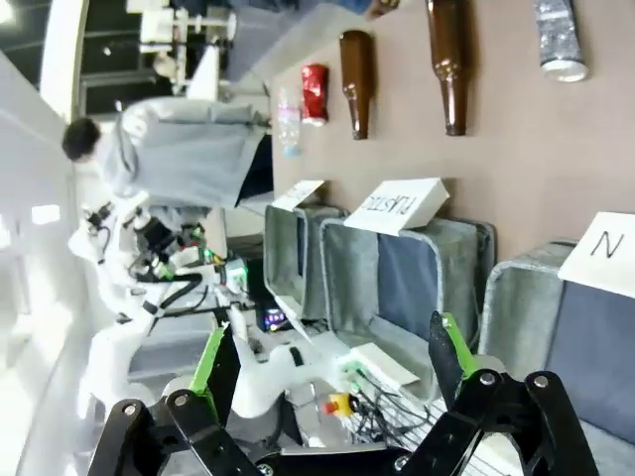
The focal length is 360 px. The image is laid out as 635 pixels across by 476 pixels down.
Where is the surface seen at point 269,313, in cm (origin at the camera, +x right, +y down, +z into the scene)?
(-30.3, 43.4, 223.0)

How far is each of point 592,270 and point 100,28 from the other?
20.289ft

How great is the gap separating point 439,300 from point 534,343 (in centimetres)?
12.3

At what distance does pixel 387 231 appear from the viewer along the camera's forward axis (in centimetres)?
43.9

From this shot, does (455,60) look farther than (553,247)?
Yes

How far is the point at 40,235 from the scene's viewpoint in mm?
3114

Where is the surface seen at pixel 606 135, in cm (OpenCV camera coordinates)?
(27.8, -10.5, 25.7)

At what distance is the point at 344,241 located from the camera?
630 mm

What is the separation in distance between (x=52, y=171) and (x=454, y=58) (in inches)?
189.53

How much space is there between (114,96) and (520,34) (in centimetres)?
588.7

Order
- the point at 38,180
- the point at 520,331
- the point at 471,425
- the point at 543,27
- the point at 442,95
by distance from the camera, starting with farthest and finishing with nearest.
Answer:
the point at 38,180
the point at 442,95
the point at 520,331
the point at 543,27
the point at 471,425

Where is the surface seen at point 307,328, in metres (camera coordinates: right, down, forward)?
(-0.023, 0.177, 0.749)

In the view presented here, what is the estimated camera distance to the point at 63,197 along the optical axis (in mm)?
4011

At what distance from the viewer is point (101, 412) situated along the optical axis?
135.57 inches

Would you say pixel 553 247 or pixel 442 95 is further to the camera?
pixel 442 95

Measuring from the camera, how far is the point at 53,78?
3.587 meters

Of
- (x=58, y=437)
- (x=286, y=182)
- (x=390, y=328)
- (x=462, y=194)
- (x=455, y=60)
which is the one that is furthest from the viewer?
(x=58, y=437)

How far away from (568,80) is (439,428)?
0.368m

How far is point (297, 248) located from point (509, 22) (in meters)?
0.727

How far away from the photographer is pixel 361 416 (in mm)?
996

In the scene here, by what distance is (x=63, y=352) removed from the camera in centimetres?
313.0

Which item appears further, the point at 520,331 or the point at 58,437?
the point at 58,437

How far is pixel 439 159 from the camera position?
477 mm
